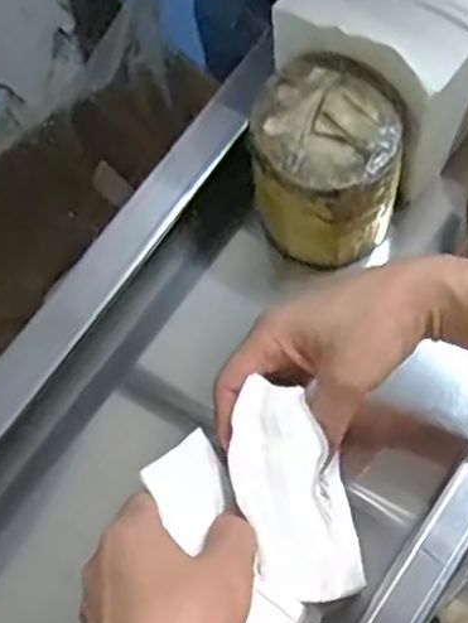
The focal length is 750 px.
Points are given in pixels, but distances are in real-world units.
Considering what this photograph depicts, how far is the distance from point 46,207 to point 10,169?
0.051 meters

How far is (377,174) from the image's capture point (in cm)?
47.6

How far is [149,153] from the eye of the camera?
2.947 feet

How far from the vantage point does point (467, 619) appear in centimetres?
120.4

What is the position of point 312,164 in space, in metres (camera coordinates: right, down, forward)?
(0.050, -0.085, 0.479)

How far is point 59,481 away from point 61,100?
88.4 cm

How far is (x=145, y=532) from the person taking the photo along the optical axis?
33.8cm

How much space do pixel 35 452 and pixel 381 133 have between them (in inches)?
22.75

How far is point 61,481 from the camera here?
0.912m

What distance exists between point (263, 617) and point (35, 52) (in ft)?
4.372

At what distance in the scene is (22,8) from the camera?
1424mm

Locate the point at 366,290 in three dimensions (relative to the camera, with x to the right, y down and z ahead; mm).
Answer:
(69, -9, 389)

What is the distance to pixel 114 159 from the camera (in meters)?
0.901

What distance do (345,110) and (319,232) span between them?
0.254 ft

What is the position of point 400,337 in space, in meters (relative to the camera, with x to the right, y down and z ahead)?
(0.087, 0.014, 0.384)

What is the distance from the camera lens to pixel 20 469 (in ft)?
2.844

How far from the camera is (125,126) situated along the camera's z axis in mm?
882

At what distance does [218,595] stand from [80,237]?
2.219 ft
